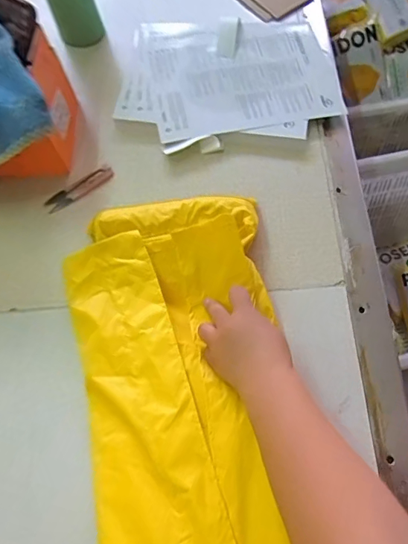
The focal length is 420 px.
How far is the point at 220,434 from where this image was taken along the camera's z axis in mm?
403

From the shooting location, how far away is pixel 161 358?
18.12 inches

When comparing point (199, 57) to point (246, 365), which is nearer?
point (246, 365)

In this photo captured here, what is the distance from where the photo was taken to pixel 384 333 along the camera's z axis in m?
0.49

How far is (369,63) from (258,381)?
1.29 metres

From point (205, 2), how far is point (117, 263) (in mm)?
570

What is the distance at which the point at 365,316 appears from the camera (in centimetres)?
50.4

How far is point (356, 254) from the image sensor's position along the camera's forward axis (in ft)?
1.79

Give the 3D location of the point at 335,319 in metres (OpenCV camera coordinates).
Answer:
(0.172, 0.063, 0.508)

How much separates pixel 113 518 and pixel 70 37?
0.74 m

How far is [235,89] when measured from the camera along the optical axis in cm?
69.5

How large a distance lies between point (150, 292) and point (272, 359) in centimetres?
17.3

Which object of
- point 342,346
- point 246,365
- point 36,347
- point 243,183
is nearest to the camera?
point 246,365

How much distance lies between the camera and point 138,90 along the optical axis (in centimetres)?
71.4

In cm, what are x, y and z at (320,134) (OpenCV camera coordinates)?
(19.0, -20.6, 65.7)

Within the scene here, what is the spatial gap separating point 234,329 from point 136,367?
0.372 feet

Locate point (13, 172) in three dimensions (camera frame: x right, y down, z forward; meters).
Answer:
(-0.248, -0.128, 0.663)

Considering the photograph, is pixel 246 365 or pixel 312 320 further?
pixel 312 320

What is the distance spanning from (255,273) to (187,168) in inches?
8.42

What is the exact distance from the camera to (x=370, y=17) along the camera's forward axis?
4.365ft

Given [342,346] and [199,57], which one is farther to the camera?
[199,57]

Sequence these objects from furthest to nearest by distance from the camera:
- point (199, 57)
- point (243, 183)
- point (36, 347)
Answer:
point (199, 57), point (243, 183), point (36, 347)

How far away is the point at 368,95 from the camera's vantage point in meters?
1.34
